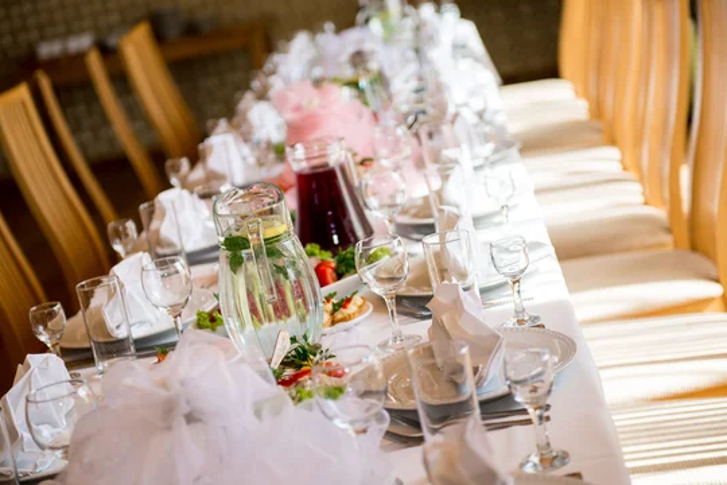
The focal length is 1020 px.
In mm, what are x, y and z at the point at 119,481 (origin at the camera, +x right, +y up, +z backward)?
(-267, -261, -1108)

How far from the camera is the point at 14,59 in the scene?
8.02m

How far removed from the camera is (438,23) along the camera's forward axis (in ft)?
14.2

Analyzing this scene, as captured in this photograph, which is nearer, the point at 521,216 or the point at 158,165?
the point at 521,216

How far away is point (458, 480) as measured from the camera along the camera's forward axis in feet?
3.32

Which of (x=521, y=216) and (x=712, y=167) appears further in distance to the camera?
(x=712, y=167)

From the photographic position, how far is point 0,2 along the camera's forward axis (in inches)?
311

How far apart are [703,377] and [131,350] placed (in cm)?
109

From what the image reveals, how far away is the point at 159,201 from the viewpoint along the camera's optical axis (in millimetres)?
2288

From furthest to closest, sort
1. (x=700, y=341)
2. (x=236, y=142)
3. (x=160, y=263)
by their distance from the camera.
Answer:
(x=236, y=142) > (x=700, y=341) > (x=160, y=263)

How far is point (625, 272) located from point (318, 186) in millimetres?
946

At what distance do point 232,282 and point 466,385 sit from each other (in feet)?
1.82

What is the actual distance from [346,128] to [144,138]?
5.80 meters

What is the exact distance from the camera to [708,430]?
173 centimetres

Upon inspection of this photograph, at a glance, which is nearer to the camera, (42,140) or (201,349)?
(201,349)

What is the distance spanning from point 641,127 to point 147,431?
2.63 meters

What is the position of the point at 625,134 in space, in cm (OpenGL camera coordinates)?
(95, 39, -369)

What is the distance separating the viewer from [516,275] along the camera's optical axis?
158cm

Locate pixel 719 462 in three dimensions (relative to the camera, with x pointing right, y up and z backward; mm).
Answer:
(572, -354, -1641)

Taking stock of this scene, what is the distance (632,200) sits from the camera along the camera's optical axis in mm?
3102

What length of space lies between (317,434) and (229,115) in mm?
7115

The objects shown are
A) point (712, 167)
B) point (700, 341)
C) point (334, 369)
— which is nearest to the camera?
point (334, 369)

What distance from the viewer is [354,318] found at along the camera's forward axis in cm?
171
